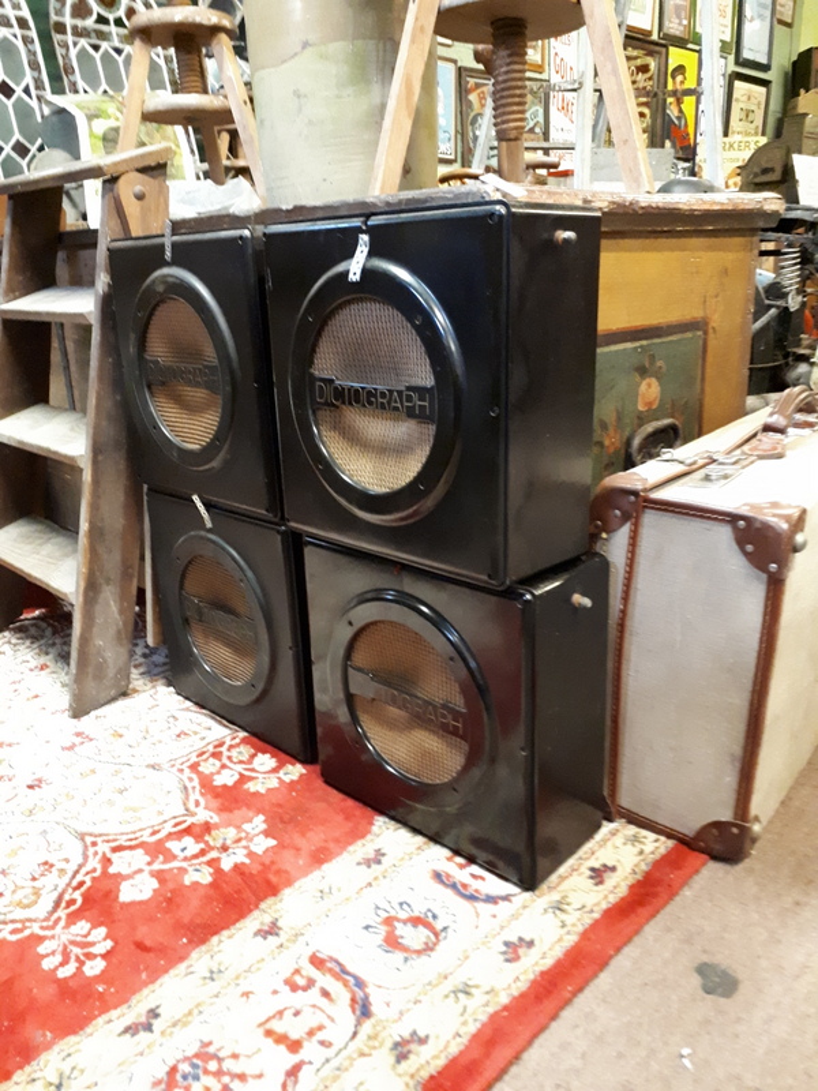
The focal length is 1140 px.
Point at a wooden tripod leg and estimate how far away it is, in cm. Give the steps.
Location: (240, 109)
Opposite edges: (218, 34), (266, 202)
Size in the image = sqrt((266 - 218)^2 + (202 - 34)^2) = 175 px
Physical size: about 28.1 cm
Depth = focal length * physical size / size in the image = 1140 * 28.1 / 175 = 183.1 cm
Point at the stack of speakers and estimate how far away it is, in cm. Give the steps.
Location: (383, 505)
Opposite edges: (301, 221), (514, 881)
Size in the image = sqrt((514 - 301)^2 + (881 - 221)^2) = 694 px
Physical size: about 76.4 cm
Depth = focal length * physical size / size in the image = 1140 * 76.4 / 694 = 125.5 cm
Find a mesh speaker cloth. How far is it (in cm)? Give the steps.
Location: (372, 363)
Opposite edges: (361, 297), (383, 491)
Size in the image = sqrt((383 - 361)^2 + (491 - 297)^2) = 195 px
Physical size: about 20.6 cm
Depth = focal length * physical size / size in the image = 1140 * 20.6 / 195 = 120.4 cm
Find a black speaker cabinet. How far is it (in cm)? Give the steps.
Location: (438, 382)
Opposite edges: (411, 207), (471, 578)
Size in the image = sqrt((471 - 411)^2 + (578 - 207)^2) = 376 px
Physical size: about 38.1 cm
Depth = focal length * physical size / size in the image = 1140 * 38.1 / 376 = 115.5 cm
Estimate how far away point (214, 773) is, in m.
1.509
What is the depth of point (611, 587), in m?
1.316
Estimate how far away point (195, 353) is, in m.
1.438
